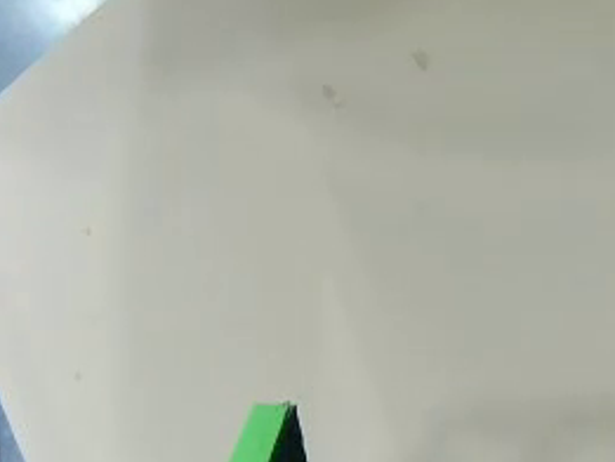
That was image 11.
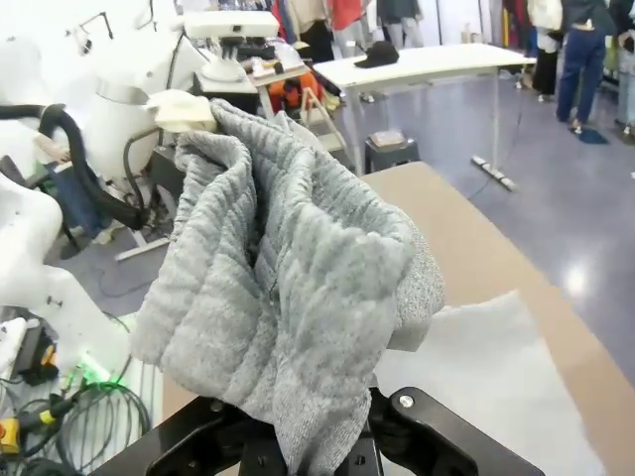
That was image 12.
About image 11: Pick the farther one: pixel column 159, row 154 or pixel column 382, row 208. pixel column 159, row 154
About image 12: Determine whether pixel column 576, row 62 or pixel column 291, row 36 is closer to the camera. pixel column 576, row 62
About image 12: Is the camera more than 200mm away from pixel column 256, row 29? yes
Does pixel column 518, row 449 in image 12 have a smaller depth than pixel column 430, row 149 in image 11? yes
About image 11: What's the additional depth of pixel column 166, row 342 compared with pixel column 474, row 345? 84mm
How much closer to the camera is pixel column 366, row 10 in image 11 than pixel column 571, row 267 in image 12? 993mm
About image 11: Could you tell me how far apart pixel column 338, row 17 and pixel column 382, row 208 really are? 121mm
